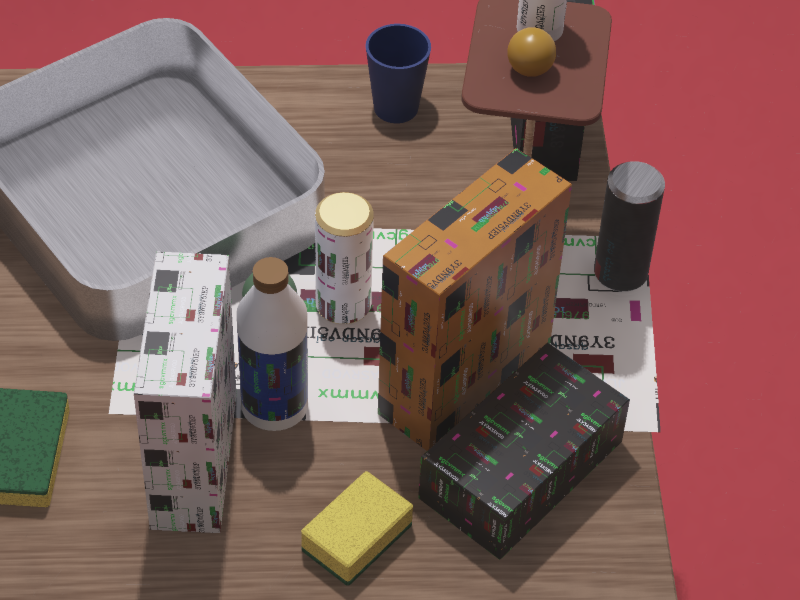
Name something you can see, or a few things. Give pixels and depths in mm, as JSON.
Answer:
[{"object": "cup", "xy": [397, 70], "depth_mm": 2025}]

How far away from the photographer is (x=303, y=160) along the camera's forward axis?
1.986 meters

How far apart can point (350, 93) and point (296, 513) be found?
527mm

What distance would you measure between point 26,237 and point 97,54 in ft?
0.773

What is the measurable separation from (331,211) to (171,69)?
14.95 inches

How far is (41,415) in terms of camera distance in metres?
1.814

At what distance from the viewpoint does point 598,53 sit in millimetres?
1812

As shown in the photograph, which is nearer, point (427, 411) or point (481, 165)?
point (427, 411)

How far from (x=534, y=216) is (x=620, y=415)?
20.7 cm

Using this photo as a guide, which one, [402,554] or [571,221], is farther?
[571,221]

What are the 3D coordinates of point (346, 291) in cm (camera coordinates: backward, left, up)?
(-188.1, 5.0, 0.8)

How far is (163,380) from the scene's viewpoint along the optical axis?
1.628 metres

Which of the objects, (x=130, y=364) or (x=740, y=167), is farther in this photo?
(x=740, y=167)

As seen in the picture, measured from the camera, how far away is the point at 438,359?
1.731 metres

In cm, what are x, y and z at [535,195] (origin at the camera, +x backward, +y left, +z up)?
(-173.4, -11.6, 8.9)

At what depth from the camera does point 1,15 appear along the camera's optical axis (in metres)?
3.469

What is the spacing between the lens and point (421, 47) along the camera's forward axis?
81.33 inches

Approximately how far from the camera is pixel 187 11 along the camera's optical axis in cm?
348.9
